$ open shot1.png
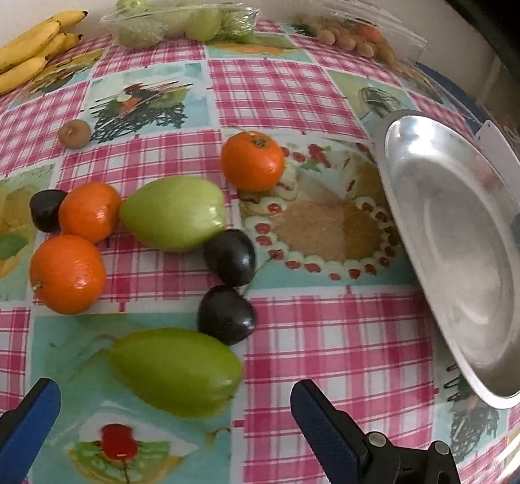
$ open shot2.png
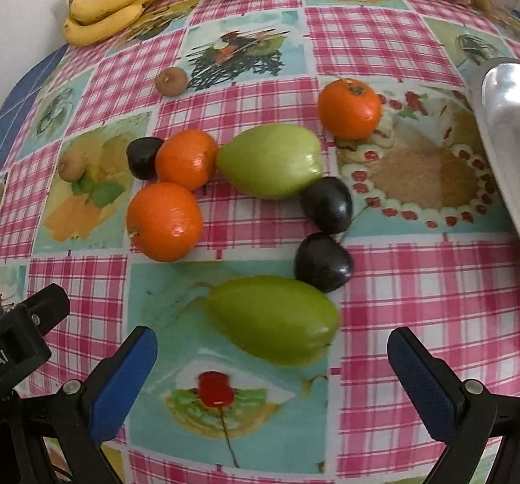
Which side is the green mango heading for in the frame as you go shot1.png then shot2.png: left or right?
right

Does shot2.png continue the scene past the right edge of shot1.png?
no

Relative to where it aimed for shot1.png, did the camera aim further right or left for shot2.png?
left

